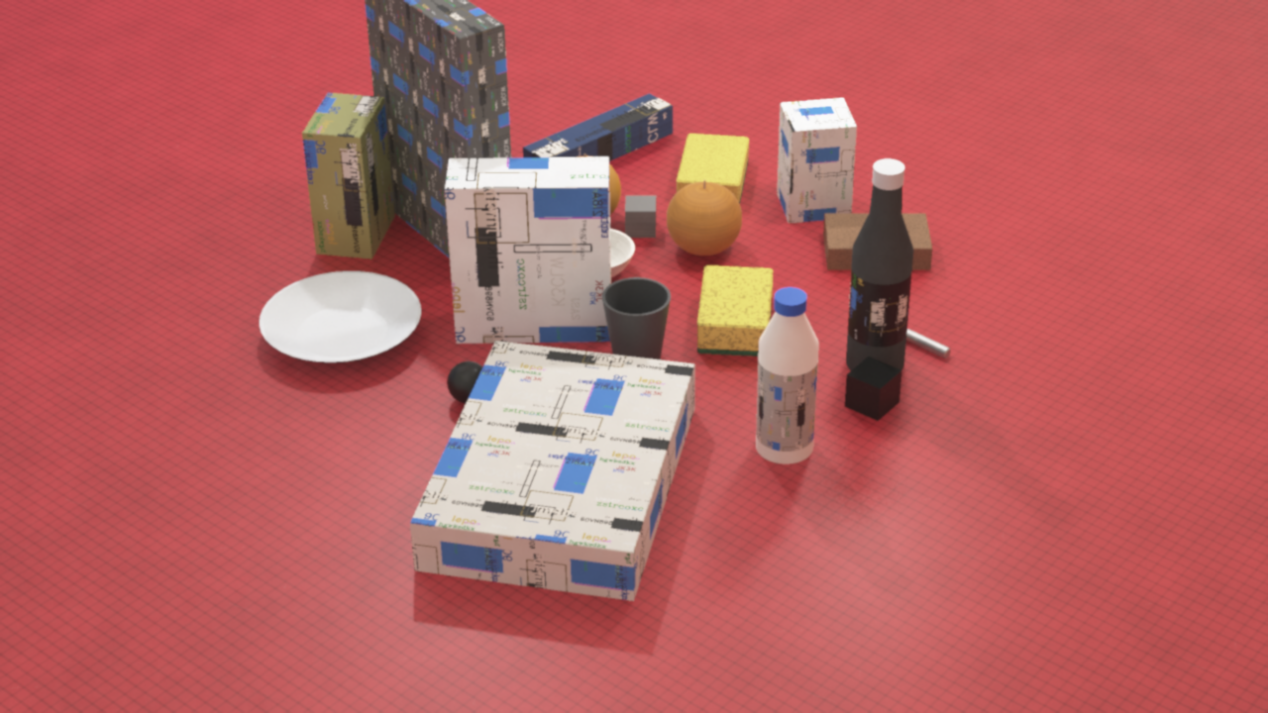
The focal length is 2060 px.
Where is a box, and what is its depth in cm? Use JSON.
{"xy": [529, 249], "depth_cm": 207.7}
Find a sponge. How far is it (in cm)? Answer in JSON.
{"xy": [714, 161], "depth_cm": 238.3}
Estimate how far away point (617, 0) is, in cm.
280.4
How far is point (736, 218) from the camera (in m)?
2.245
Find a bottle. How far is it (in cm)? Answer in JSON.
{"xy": [881, 274], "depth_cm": 201.2}
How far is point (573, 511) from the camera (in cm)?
183.1
